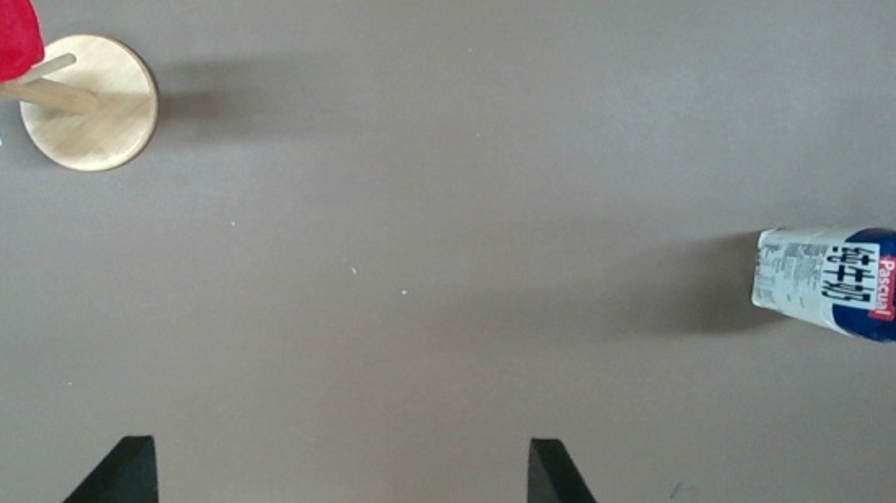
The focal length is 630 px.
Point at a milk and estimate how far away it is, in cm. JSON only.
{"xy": [828, 282], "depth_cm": 50.8}
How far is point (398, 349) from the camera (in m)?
0.619
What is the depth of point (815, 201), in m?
0.604
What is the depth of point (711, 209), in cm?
60.5
